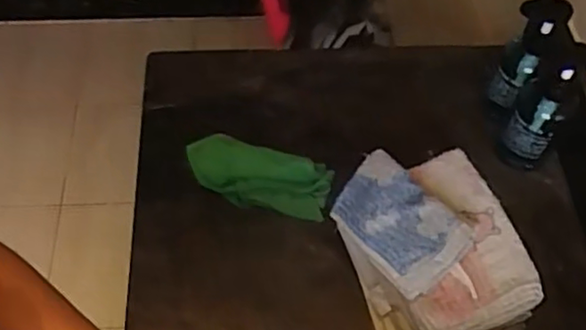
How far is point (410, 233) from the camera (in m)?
0.60
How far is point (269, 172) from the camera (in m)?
0.70
